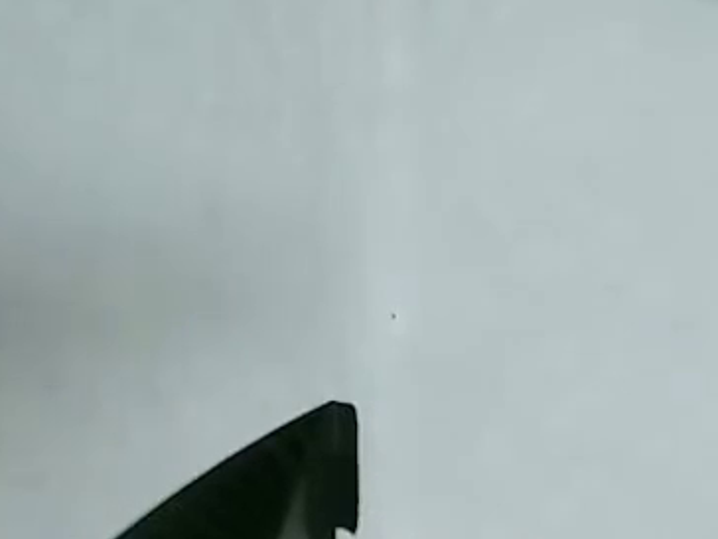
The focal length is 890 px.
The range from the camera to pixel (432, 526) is 210mm.
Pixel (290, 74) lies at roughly 214mm from the camera.
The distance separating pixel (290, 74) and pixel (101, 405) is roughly 88mm.
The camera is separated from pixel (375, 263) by 213mm.
